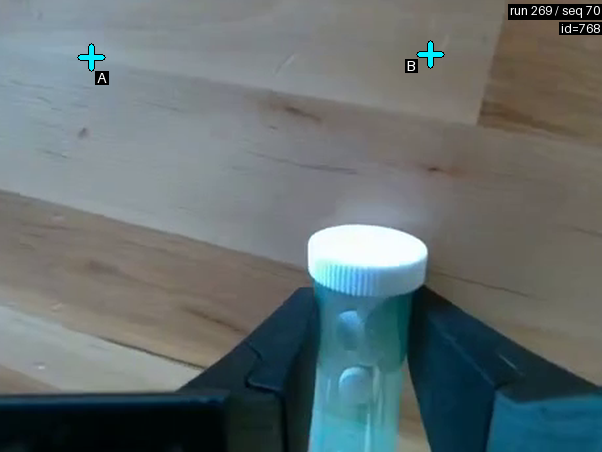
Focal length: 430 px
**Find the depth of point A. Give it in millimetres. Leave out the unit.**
116

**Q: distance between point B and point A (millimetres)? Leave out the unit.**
88

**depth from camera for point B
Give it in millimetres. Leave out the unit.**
91

